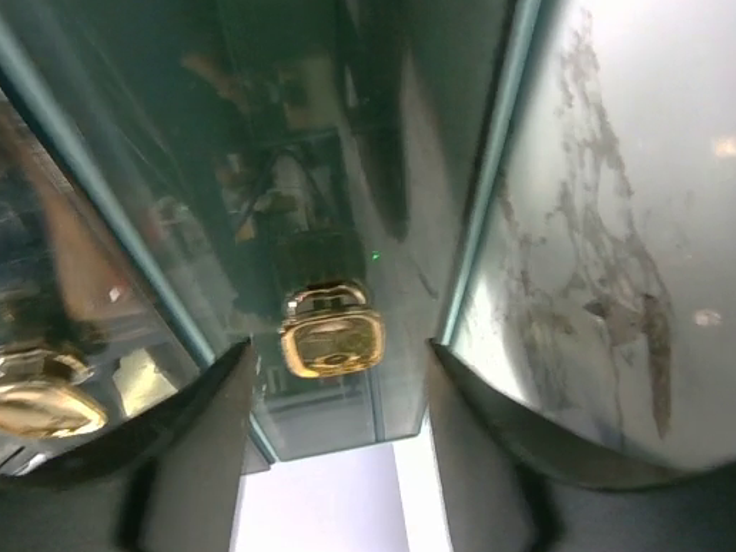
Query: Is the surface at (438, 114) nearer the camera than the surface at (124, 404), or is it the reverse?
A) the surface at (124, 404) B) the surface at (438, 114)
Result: B)
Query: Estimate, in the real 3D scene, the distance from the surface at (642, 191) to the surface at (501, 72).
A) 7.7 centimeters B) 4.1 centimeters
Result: B)
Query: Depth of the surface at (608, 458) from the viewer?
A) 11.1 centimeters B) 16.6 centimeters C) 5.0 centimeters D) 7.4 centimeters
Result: D)
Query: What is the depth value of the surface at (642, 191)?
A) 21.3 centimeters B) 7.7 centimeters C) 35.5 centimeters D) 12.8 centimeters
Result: B)
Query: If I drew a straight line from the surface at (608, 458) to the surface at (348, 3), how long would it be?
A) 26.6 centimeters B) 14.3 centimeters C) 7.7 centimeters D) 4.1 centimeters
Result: C)
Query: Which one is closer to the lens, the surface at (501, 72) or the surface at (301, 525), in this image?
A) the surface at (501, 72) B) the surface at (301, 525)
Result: A)
